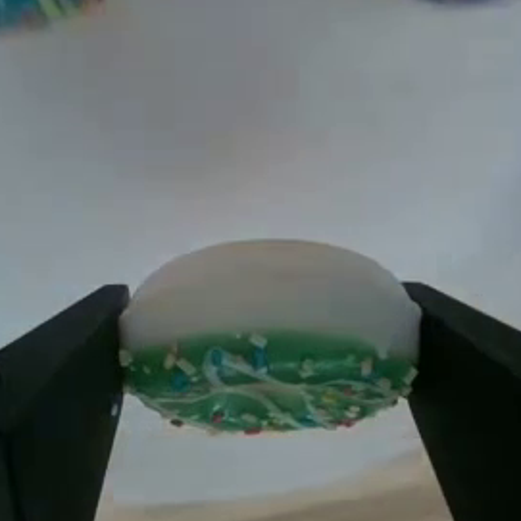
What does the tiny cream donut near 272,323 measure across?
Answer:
The tiny cream donut near 272,323 measures 4.2cm across.
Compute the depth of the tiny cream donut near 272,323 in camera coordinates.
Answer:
Relative to the camera, the tiny cream donut near 272,323 sits at a depth of 8.1cm.
